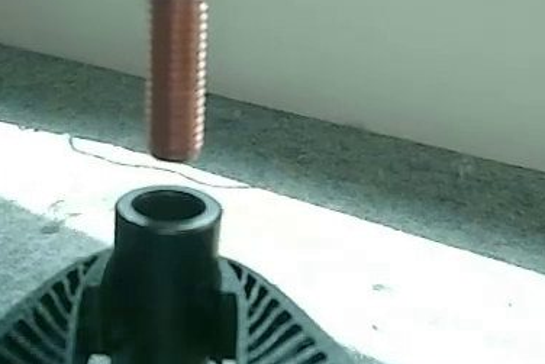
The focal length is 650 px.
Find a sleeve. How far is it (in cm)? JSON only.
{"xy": [164, 261], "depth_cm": 11.1}
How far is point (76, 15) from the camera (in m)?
0.628
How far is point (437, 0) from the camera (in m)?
0.440
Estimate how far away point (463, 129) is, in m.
0.466
